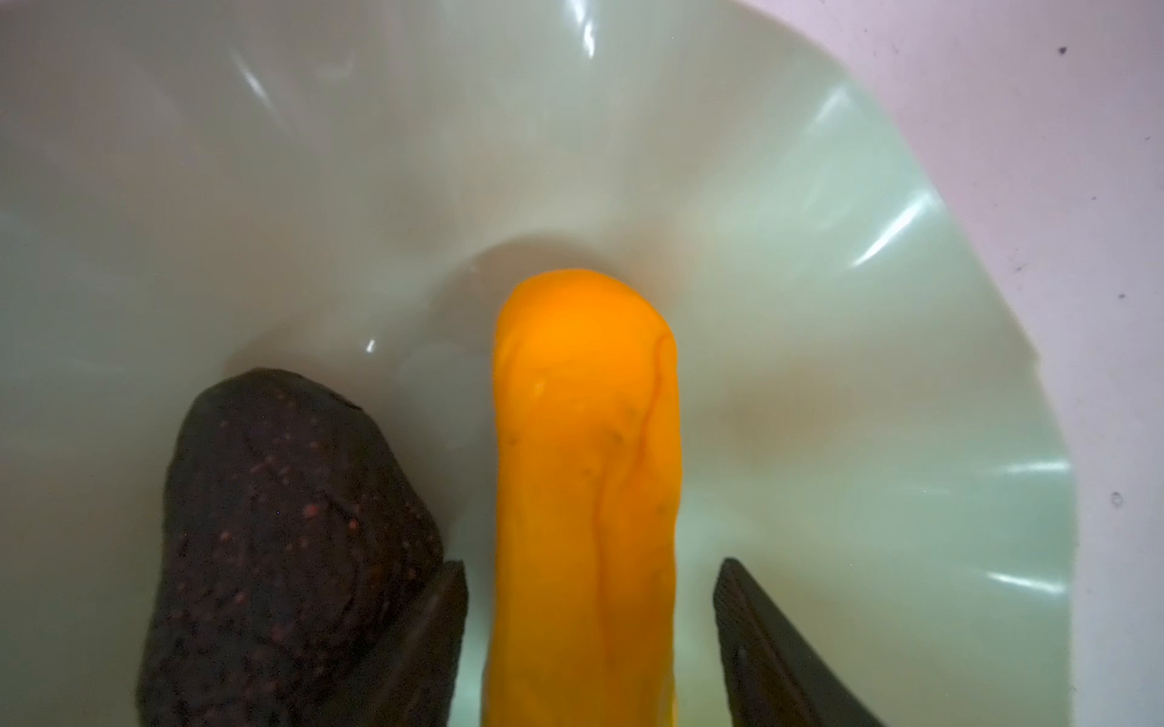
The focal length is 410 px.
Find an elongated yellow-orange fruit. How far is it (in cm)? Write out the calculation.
Location: (584, 344)
Edges: (498, 497), (678, 502)
Size in the image = sqrt((678 - 498)**2 + (502 - 497)**2) = 180 px
Real size ~ 3.7 cm
Depth = focal length * real size / size in the image = 410 * 3.7 / 180 = 8.4 cm
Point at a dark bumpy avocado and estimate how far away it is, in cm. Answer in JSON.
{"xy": [301, 546], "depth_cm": 7.5}
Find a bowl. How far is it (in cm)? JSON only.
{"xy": [179, 177], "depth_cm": 7.1}
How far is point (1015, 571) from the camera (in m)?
0.084
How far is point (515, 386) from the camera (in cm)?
8.1
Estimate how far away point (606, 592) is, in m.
0.078
